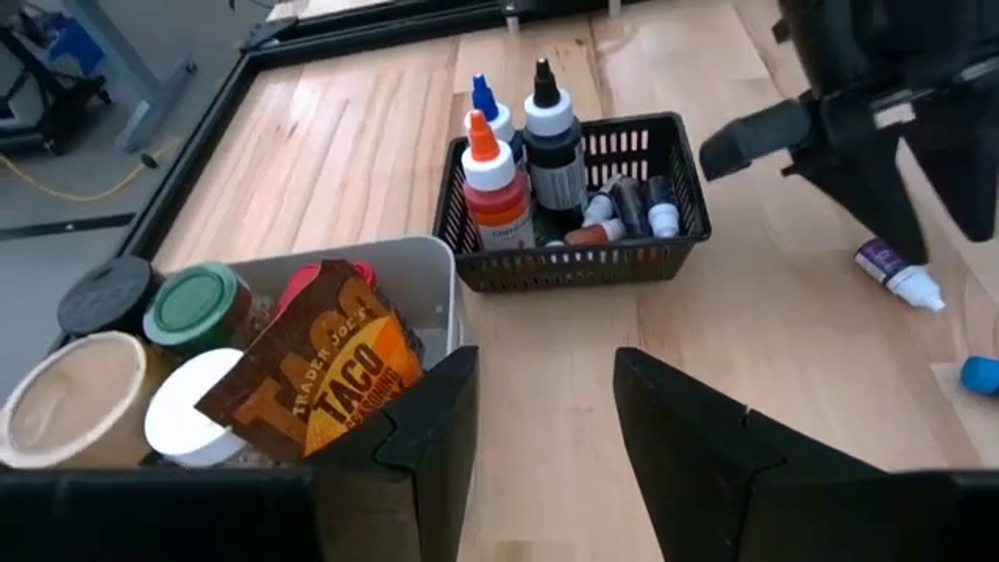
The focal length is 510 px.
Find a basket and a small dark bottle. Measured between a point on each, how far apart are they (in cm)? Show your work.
Basket: pixel (636, 147), depth ≈ 33.2 cm
Small dark bottle: pixel (553, 131), depth ≈ 28.1 cm
Gap across the image ≈ 6.0 cm
Depth gap = 33.2 − 28.1 = 5.1 cm
Straight-line distance = √(gap across the image² + depth gap²) = √(6.0² + 5.1²) = 7.9 cm
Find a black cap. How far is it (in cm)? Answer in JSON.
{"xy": [110, 297], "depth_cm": 22.9}
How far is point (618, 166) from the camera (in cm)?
34.5
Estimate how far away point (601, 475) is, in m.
0.253
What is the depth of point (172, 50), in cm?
277.9
